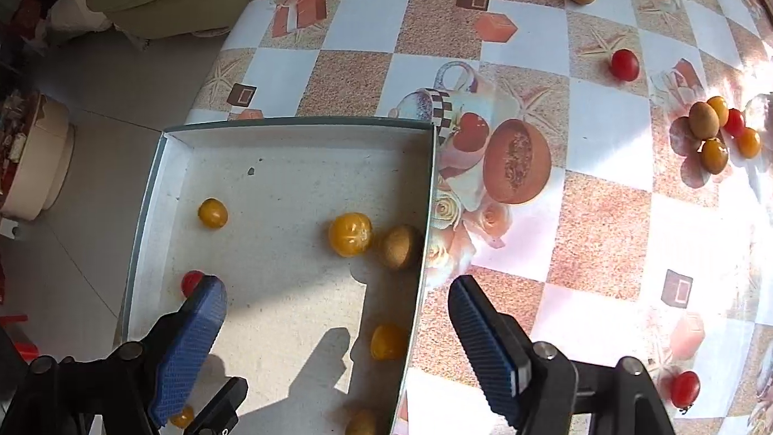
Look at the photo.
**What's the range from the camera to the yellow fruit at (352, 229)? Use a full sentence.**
Looking through the camera, the yellow fruit at (352, 229) is about 0.183 metres away.

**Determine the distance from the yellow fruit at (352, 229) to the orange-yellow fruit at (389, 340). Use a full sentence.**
The direct distance between the yellow fruit at (352, 229) and the orange-yellow fruit at (389, 340) works out to 0.063 metres.

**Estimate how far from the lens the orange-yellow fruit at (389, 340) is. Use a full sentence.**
The depth of the orange-yellow fruit at (389, 340) is 0.165 metres.

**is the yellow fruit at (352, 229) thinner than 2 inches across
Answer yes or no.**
yes

